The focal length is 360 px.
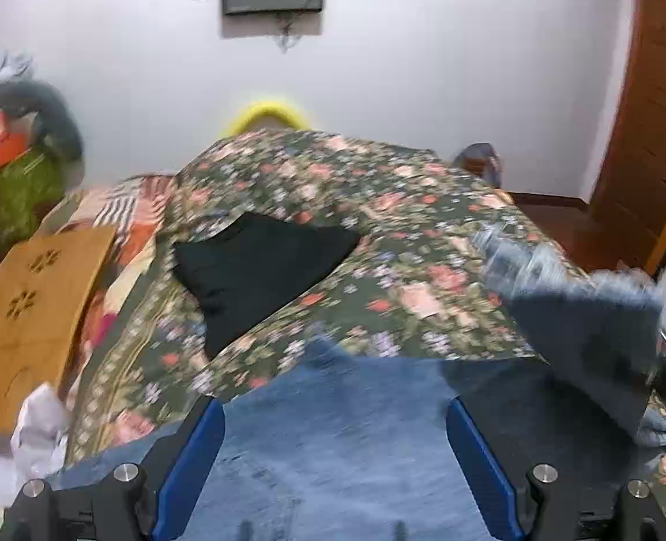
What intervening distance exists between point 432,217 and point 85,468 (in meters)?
0.623

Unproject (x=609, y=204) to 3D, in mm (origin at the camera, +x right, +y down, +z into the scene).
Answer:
(1816, -497, 1785)

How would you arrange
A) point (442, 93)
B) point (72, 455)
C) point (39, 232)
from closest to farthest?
point (72, 455) < point (39, 232) < point (442, 93)

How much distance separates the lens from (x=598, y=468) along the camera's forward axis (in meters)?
0.190

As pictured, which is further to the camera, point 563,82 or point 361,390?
point 563,82

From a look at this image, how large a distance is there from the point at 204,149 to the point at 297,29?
26.70 inches

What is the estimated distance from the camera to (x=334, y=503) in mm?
180

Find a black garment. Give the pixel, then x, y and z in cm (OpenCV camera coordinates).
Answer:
(258, 278), at (-10.6, 1.0, 49.7)

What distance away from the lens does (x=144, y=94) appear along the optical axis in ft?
4.118

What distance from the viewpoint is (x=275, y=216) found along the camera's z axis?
0.641 metres

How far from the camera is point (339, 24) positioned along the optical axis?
126.3 cm

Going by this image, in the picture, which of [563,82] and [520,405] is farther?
[563,82]

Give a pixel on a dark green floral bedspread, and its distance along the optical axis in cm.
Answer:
[391,214], 65.0 cm

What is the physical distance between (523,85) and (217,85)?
1548 millimetres

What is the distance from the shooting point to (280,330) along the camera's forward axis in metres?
0.360

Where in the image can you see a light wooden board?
(22, 330)

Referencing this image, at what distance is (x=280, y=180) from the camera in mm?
700

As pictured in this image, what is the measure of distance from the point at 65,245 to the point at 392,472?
79.3 centimetres

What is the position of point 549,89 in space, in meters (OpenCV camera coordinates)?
(1.221, -1.083, 1.559)

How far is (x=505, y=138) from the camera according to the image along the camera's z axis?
68.21 inches
